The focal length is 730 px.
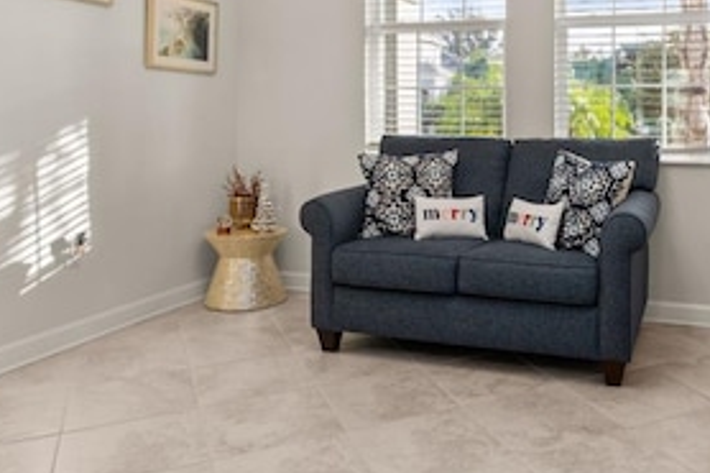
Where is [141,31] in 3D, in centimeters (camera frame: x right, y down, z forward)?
(-110, -111, 406)

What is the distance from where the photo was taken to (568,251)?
308 centimetres

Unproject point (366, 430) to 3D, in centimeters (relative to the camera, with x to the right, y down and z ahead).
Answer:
(7, 65, 265)

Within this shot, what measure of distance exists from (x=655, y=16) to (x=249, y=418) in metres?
2.67

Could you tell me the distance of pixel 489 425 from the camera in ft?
8.59

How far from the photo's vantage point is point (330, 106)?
14.7 ft

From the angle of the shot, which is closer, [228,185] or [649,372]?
[649,372]

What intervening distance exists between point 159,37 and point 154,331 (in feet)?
5.10

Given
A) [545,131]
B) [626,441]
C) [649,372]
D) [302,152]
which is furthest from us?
[302,152]

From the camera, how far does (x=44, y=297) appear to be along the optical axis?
3.72 metres

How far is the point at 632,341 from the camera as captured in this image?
9.29ft

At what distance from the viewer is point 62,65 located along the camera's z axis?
365 centimetres

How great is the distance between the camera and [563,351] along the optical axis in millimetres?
2926

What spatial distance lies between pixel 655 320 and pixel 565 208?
961mm

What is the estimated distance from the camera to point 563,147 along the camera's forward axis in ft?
11.5

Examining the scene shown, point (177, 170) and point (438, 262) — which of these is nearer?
point (438, 262)

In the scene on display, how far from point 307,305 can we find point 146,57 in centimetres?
162

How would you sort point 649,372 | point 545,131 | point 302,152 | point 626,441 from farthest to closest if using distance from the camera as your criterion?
point 302,152, point 545,131, point 649,372, point 626,441

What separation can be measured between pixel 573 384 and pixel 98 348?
2.21 metres

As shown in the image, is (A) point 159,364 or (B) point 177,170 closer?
(A) point 159,364

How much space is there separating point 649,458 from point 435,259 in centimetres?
121

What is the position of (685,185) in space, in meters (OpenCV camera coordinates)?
(1.71, -0.25, 3.51)

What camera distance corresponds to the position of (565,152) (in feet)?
11.3
